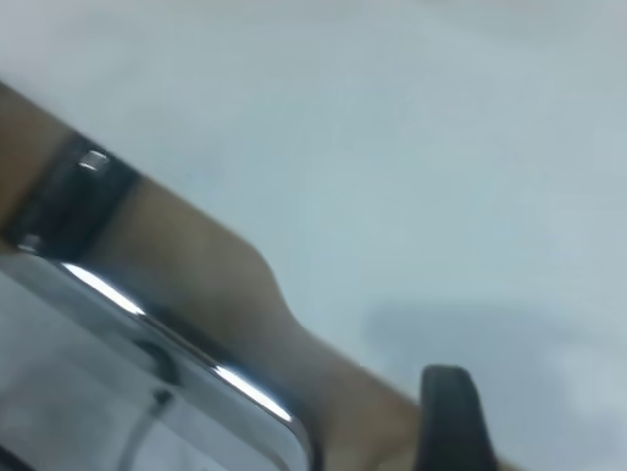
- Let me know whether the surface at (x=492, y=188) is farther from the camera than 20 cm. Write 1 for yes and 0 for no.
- 1
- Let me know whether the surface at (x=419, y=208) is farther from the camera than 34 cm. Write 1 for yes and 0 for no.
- 1
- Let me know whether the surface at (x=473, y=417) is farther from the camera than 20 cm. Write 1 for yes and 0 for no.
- 0
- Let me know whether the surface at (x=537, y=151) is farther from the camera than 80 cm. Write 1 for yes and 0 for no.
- 0
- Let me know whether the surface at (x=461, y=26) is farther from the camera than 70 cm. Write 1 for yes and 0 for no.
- 0
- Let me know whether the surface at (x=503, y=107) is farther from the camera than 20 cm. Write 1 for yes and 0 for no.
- 1
